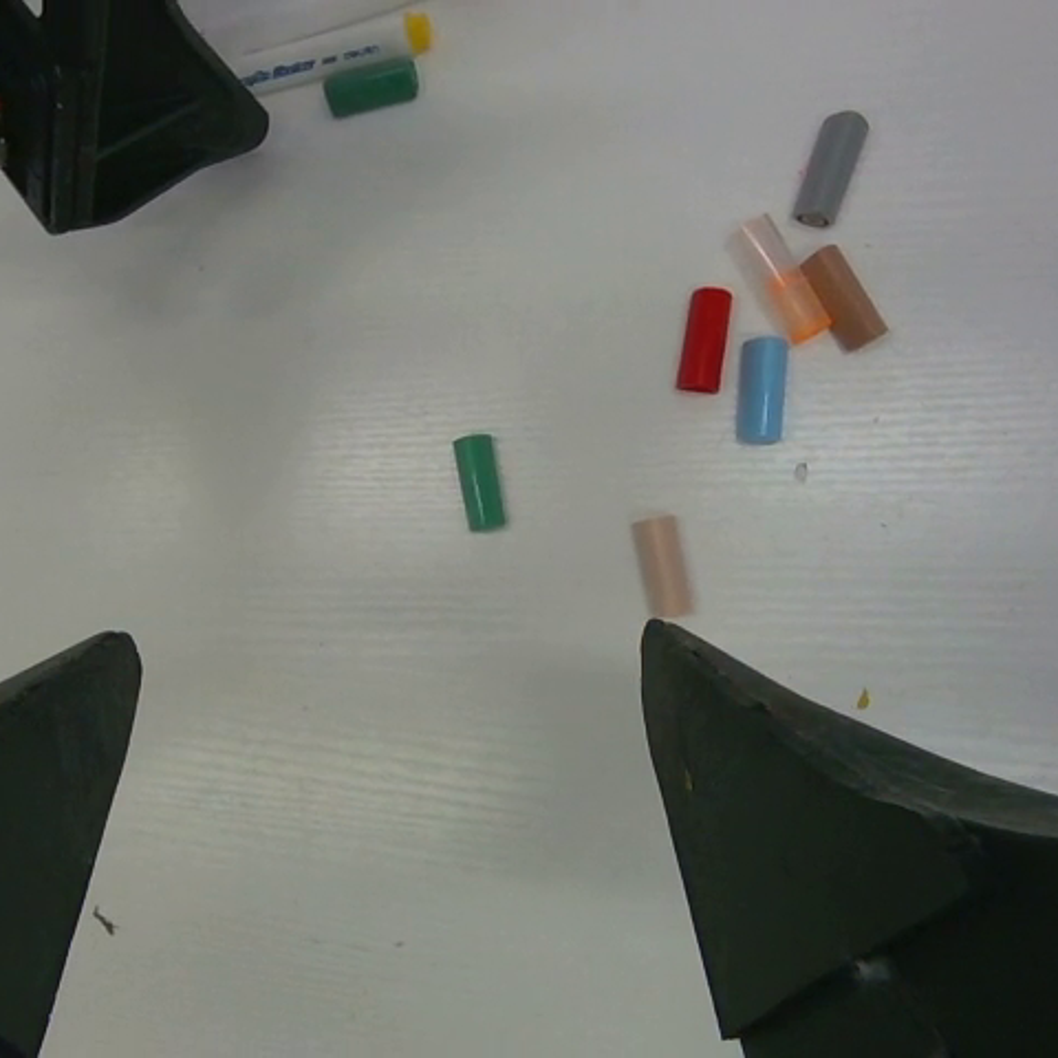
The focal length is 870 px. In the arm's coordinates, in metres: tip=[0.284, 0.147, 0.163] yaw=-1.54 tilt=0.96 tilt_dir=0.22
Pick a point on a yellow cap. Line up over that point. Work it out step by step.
Yellow cap: at (415, 34)
Going straight down, the gripper lands at: (516, 619)
Gap right in the picture ≈ -0.026 m
Gap up in the picture ≈ 0.192 m
Picture right, in the arm's axes = (cos(yaw), sin(yaw)) = (cos(-1.54), sin(-1.54)) = (0.031, -1.000)
Picture up, in the arm's axes = (-sin(yaw), cos(yaw)) = (1.000, 0.031)
Move = gap right * picture right + gap up * picture up = -0.026 * (0.031, -1.000) + 0.192 * (1.000, 0.031) = (0.191, 0.032) m
Goal = tip + move = (0.284, 0.147) + (0.191, 0.032) = (0.475, 0.179) m
Distance to move = sqrt(0.191^2 + 0.032^2) = 0.194 m
Already lined up (within 0.02 m)? 0.194 >= 0.02, so no
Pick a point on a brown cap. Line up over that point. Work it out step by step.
Brown cap: at (832, 276)
Going straight down, the gripper lands at: (516, 619)
Gap right in the picture ≈ 0.097 m
Gap up in the picture ≈ 0.098 m
Picture right, in the arm's axes = (cos(yaw), sin(yaw)) = (cos(-1.54), sin(-1.54)) = (0.031, -1.000)
Picture up, in the arm's axes = (-sin(yaw), cos(yaw)) = (1.000, 0.031)
Move = gap right * picture right + gap up * picture up = 0.097 * (0.031, -1.000) + 0.098 * (1.000, 0.031) = (0.101, -0.094) m
Goal = tip + move = (0.284, 0.147) + (0.101, -0.094) = (0.385, 0.053) m
Distance to move = sqrt(0.101^2 + (-0.094)^2) = 0.138 m
Already lined up (within 0.02 m)? 0.138 >= 0.02, so no
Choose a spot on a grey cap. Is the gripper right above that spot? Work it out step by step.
Grey cap: at (845, 131)
Going straight down, the gripper lands at: (516, 619)
Gap right in the picture ≈ 0.102 m
Gap up in the picture ≈ 0.140 m
Picture right, in the arm's axes = (cos(yaw), sin(yaw)) = (cos(-1.54), sin(-1.54)) = (0.031, -1.000)
Picture up, in the arm's axes = (-sin(yaw), cos(yaw)) = (1.000, 0.031)
Move = gap right * picture right + gap up * picture up = 0.102 * (0.031, -1.000) + 0.140 * (1.000, 0.031) = (0.143, -0.098) m
Goal = tip + move = (0.284, 0.147) + (0.143, -0.098) = (0.427, 0.049) m
Distance to move = sqrt(0.143^2 + (-0.098)^2) = 0.173 m
Lined up (within 0.02 m)? 0.173 >= 0.02, so no
